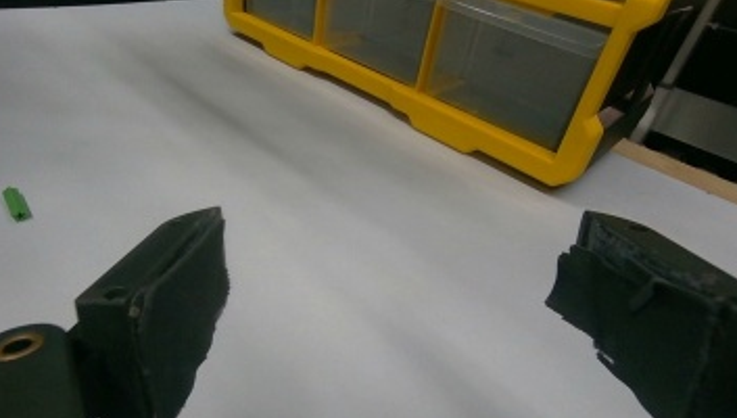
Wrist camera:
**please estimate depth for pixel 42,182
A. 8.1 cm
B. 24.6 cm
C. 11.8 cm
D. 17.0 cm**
B

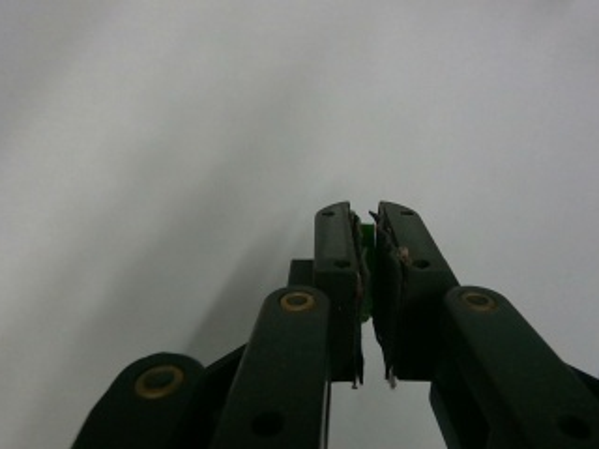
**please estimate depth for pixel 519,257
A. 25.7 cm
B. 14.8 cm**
B

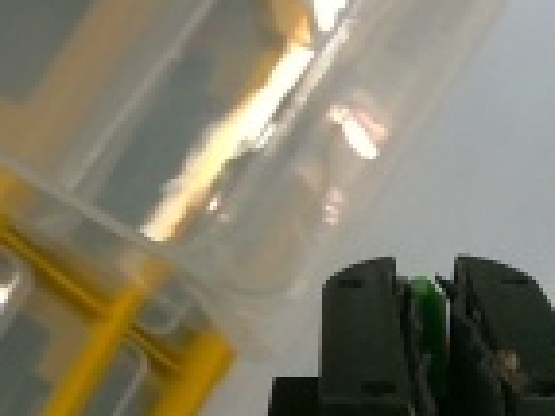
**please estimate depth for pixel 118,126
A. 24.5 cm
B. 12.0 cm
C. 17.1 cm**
A

